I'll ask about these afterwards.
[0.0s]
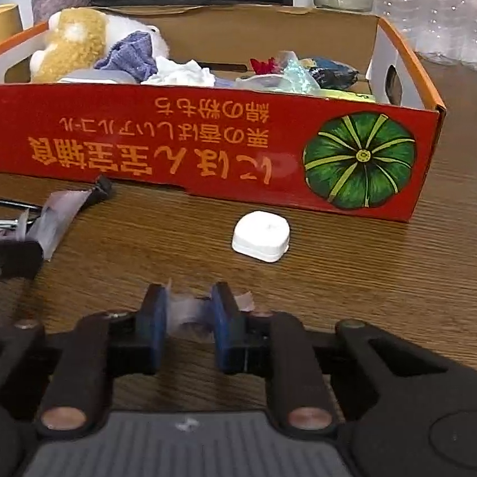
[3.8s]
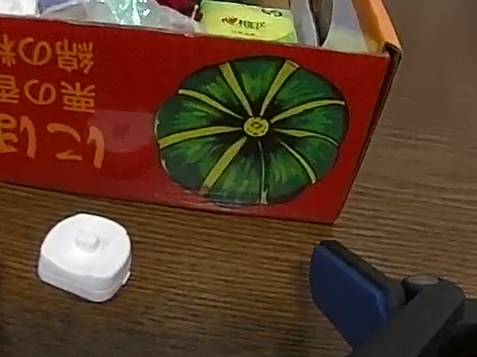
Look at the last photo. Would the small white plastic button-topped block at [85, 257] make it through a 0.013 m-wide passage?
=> No
